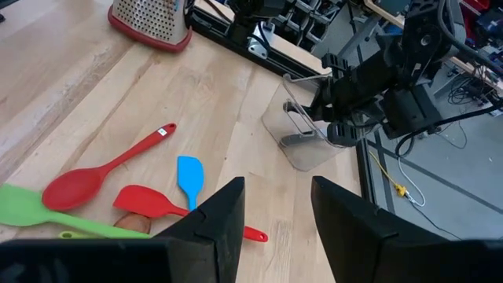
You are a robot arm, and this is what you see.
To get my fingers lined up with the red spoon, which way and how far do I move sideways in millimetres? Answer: Left 202 millimetres
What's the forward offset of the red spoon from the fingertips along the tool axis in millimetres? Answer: 190 millimetres
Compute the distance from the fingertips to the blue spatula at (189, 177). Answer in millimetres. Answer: 294 millimetres
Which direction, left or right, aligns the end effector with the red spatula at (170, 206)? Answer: Left
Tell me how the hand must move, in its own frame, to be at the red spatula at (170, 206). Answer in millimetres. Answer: Left 119 millimetres, down 137 millimetres and forward 186 millimetres
